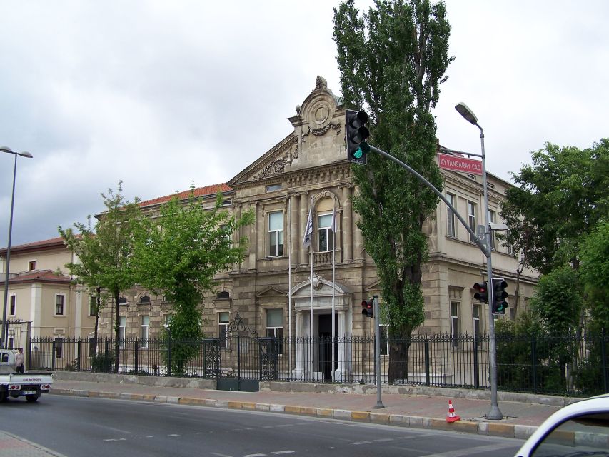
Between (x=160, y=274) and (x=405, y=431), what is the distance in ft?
53.3

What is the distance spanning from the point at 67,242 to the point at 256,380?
17.6 m

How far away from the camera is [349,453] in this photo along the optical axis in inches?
450

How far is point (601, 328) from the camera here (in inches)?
725

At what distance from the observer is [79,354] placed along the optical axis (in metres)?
31.6

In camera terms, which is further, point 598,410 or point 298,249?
point 298,249

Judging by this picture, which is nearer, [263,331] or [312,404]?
[312,404]

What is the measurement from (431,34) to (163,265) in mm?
14957

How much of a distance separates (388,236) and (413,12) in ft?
28.0

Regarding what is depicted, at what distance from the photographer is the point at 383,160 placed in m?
23.9

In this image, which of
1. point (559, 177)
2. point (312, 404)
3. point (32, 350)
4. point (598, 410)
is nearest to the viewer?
point (598, 410)

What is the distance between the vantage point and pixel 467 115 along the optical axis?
16.6m

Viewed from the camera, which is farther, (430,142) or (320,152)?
(320,152)

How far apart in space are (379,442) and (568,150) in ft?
65.2

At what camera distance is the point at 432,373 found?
24828 mm

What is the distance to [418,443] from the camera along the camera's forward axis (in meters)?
12.8

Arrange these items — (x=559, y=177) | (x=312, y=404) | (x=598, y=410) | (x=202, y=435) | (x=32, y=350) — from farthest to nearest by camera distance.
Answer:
(x=32, y=350) → (x=559, y=177) → (x=312, y=404) → (x=202, y=435) → (x=598, y=410)

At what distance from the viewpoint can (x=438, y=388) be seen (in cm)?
2067

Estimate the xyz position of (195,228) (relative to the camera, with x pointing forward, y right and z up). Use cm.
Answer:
(2905, -504, -2)

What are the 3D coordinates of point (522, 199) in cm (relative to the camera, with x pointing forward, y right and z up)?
(3048, 1054, 140)

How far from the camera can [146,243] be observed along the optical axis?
30250 mm

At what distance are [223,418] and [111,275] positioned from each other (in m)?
16.7

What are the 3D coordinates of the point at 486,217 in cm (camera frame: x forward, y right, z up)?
(1862, 538, 33)
